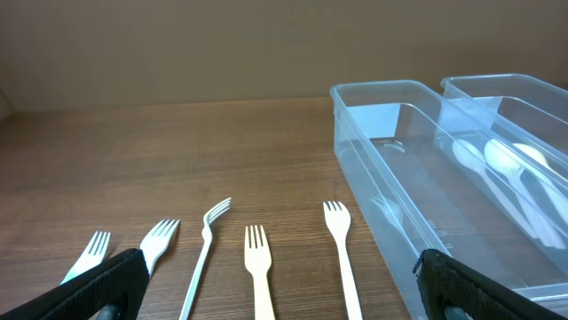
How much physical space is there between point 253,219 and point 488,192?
290 mm

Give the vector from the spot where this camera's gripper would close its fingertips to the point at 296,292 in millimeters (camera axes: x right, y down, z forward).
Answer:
(12, 85, 166)

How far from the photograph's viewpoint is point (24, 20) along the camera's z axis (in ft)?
1.67

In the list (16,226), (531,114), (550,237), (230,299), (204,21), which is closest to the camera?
(230,299)

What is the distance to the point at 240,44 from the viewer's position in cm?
55.5

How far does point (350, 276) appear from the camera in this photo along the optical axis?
0.27 meters

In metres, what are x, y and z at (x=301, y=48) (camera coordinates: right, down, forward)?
(0.032, -0.221, 0.565)

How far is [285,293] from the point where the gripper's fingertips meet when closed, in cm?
18.6

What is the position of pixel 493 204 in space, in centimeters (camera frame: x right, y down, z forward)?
(25.0, 5.2, 34.1)

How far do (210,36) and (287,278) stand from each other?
1.515ft

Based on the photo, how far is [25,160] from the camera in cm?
45.2

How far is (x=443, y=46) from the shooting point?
576 mm

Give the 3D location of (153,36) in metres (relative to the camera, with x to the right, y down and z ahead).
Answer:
(-0.245, -0.234, 0.536)

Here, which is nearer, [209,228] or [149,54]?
[209,228]

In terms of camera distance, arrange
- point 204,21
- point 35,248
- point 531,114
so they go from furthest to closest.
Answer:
1. point 204,21
2. point 531,114
3. point 35,248

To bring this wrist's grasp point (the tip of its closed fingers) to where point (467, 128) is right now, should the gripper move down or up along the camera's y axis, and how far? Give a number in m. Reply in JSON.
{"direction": "up", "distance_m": 0.073}

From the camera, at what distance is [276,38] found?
1.809 ft

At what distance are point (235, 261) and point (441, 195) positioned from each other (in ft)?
0.86

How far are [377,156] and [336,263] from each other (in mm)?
115

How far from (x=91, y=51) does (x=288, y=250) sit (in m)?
0.54

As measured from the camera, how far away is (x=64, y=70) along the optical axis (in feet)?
1.85

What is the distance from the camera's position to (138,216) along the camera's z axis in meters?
0.34

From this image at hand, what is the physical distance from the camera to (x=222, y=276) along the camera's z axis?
276 mm

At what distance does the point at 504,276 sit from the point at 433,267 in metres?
0.25

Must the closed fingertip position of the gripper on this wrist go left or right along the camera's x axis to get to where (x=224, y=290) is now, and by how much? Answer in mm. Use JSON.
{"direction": "left", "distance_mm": 55}

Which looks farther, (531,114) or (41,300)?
(531,114)

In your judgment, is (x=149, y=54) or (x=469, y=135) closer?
(x=469, y=135)
